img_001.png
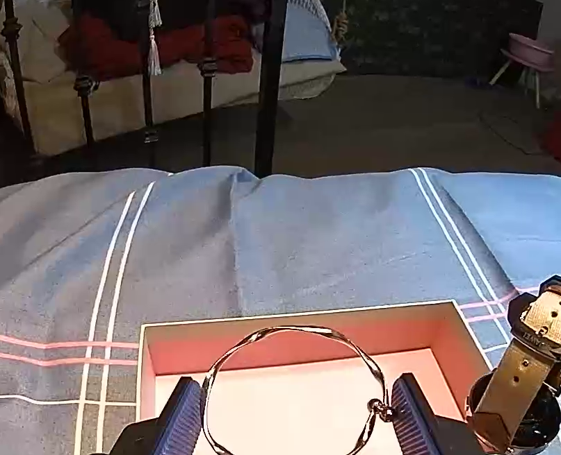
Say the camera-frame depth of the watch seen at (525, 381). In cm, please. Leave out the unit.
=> 10.9
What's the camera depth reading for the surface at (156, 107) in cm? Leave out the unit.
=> 116.8
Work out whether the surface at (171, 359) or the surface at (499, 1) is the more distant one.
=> surface at (499, 1)
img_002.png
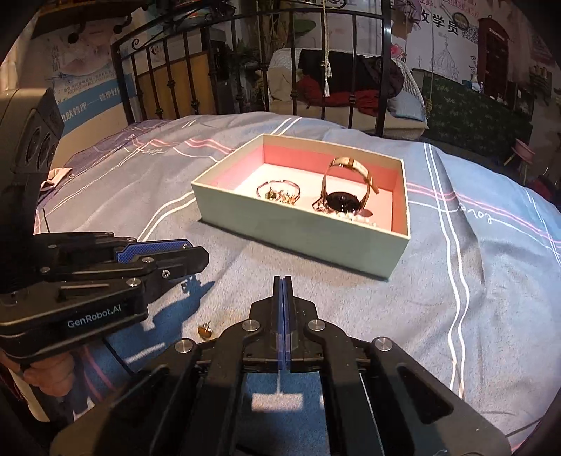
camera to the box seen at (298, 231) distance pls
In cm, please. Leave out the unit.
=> 17.3
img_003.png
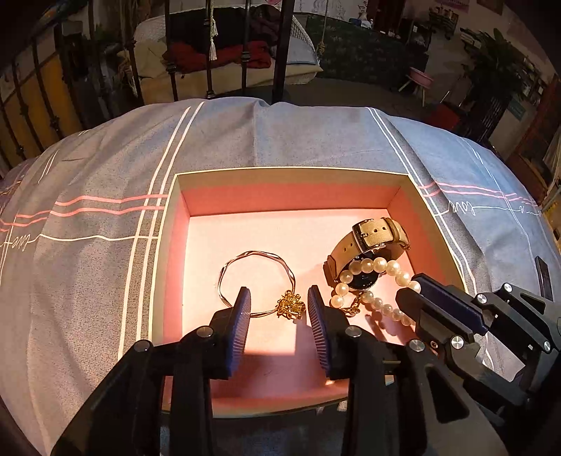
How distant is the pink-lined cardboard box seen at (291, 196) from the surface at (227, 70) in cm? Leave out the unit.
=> 109.1
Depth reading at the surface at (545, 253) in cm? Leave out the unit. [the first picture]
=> 37.6
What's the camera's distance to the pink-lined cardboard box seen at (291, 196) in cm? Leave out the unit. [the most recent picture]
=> 17.5
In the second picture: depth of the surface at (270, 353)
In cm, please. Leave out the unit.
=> 6.8
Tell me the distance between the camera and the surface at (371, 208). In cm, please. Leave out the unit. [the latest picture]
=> 20.2
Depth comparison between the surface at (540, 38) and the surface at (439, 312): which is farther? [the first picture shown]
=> surface at (540, 38)
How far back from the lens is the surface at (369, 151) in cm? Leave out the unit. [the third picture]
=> 25.1
